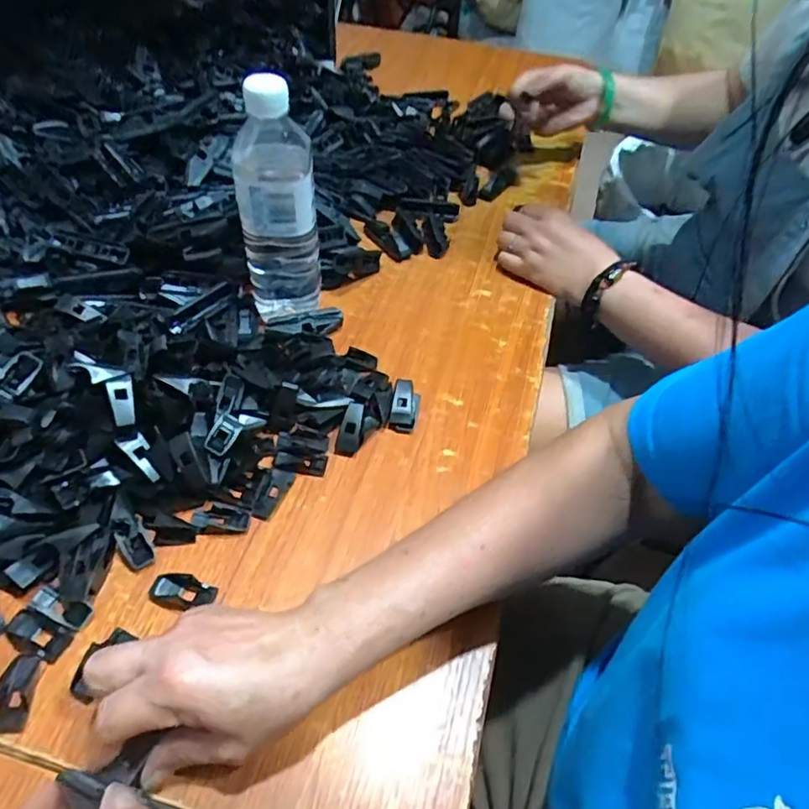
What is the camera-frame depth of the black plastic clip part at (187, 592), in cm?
39.2
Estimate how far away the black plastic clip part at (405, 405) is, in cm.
50.6
